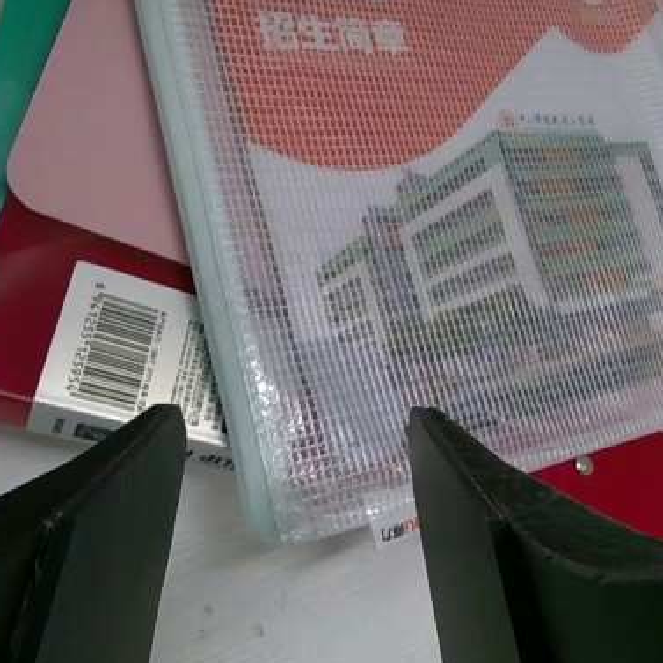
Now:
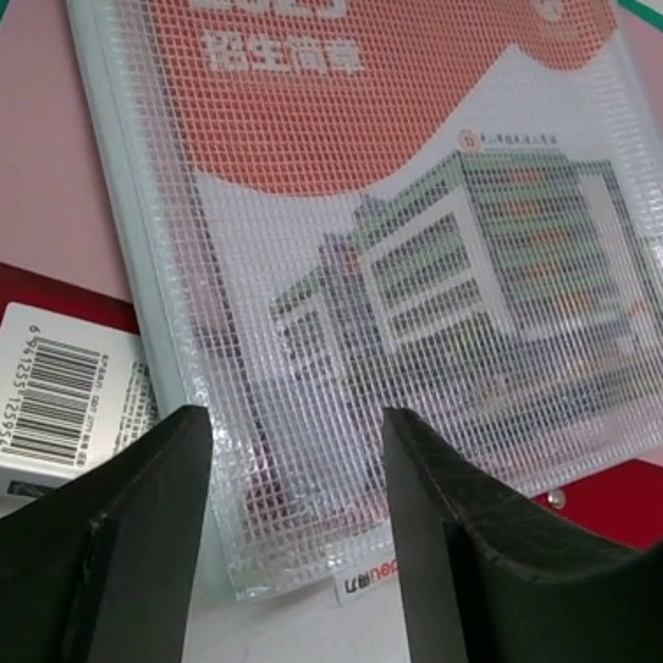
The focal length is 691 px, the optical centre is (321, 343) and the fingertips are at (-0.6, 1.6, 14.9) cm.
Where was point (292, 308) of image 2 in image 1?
[337, 274]
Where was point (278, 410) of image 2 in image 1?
[322, 368]
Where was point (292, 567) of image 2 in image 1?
[333, 513]
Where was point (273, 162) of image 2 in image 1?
[321, 137]
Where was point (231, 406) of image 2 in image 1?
[279, 363]
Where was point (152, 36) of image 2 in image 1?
[210, 15]
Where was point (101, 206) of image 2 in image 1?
[161, 174]
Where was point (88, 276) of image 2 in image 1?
[149, 239]
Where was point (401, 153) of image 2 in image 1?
[442, 131]
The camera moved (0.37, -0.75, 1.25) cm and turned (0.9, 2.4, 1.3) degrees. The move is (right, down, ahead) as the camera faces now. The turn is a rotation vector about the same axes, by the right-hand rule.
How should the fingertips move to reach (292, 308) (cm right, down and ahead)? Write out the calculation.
Same point in image 1: (337, 274)
Lens distortion: small
With the camera's turn undone = (337, 274) rotated by (-0.9, -2.4, -1.3) degrees = (307, 285)
Disparity in y = 285 - 308 = -23 px
Pixels from centre = 285 - 343 = -58 px
Depth = (focal length * move down - pixels from centre * move ahead) / disparity = (691 * (-0.75) - (-58) * 1.25) / (-23) = (-518.25 - (-72.5)) / (-23) = -445.75 / (-23) = 19.4 cm
Right of the camera = (x - centre x) * depth / focal length = (292 - 321) * 19.4 / 691 = -0.8 cm
Down from the camera = (y - centre y) * depth / focal length = (308 - 343) * 19.4 / 691 = -1.0 cm
Offset = (right, down, depth) - fingertips = (-0.8, -1.0, 19.4) - (-0.6, 1.6, 14.9) = (-0.2, -2.6, 4.5) cm
Between the fingers? no
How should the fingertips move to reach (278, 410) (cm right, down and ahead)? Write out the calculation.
Same point in image 1: (322, 368)
Lens distortion: small
With the camera's turn undone = (322, 368) rotated by (-0.9, -2.4, -1.3) degrees = (294, 379)
Disparity in y = 379 - 410 = -31 px
Pixels from centre = 379 - 343 = 36 px
Depth = (focal length * move down - pixels from centre * move ahead) / disparity = (691 * (-0.75) - 36 * 1.25) / (-31) = (-518.25 - 45) / (-31) = -563.25 / (-31) = 18.2 cm
Right of the camera = (x - centre x) * depth / focal length = (278 - 321) * 18.2 / 691 = -1.1 cm
Down from the camera = (y - centre y) * depth / focal length = (410 - 343) * 18.2 / 691 = 1.8 cm
Offset = (right, down, depth) - fingertips = (-1.1, 1.8, 18.2) - (-0.6, 1.6, 14.9) = (-0.5, 0.2, 3.3) cm
Between the fingers? no
